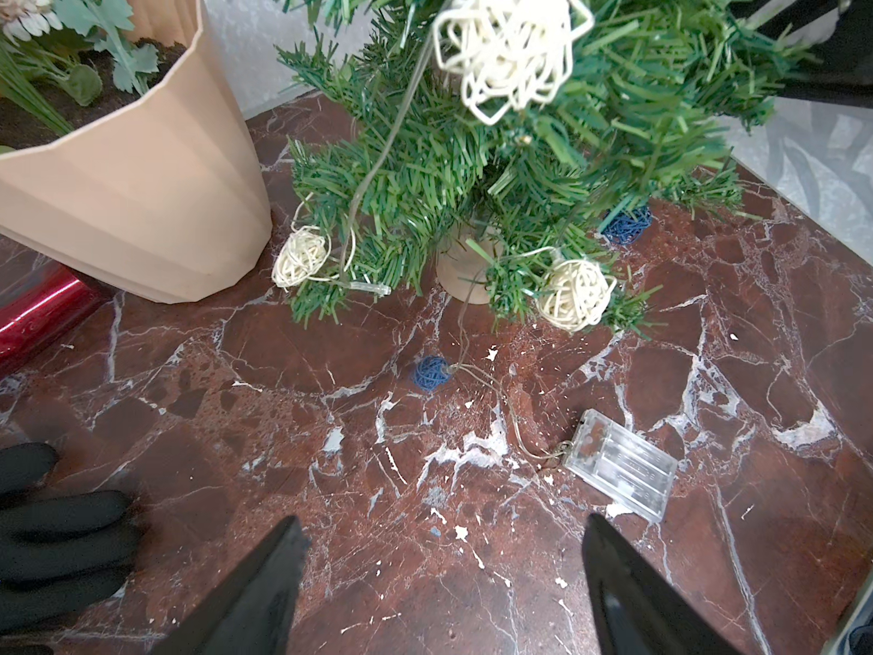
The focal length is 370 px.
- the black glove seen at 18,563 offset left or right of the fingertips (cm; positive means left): 28.3
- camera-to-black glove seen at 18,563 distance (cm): 24.6
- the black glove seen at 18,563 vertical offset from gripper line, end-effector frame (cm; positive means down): 15.6
